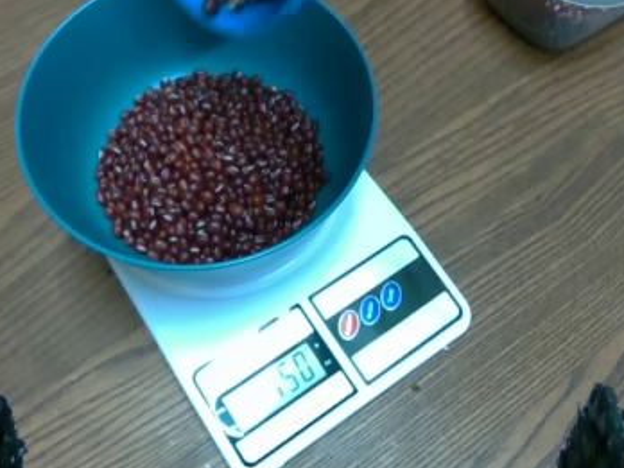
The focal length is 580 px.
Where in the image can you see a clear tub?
[537, 9]

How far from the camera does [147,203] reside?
11.71 inches

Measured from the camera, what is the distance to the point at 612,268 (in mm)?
351

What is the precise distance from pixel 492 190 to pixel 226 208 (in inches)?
6.84

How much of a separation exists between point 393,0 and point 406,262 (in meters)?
0.215

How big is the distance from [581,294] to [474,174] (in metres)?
0.096

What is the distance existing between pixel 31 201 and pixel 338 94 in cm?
20.3

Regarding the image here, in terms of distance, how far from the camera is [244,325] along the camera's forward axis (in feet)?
1.017

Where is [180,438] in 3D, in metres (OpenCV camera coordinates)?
(-0.070, 0.108, 0.307)

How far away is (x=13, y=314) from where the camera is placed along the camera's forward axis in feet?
1.085

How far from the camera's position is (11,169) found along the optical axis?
36.8cm

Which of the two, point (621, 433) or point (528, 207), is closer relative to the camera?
point (621, 433)

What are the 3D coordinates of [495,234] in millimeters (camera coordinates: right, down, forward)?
(112, 0, 358)

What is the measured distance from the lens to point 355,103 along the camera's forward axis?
0.287 metres

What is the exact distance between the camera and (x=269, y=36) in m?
0.324

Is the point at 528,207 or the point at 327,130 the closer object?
the point at 327,130

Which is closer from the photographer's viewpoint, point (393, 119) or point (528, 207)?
point (528, 207)

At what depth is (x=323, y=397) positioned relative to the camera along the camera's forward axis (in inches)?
11.91
